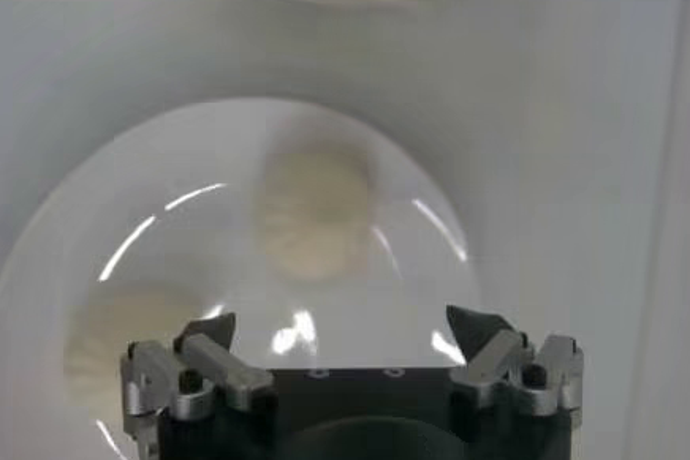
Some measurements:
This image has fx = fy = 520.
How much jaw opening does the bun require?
Around 83 mm.

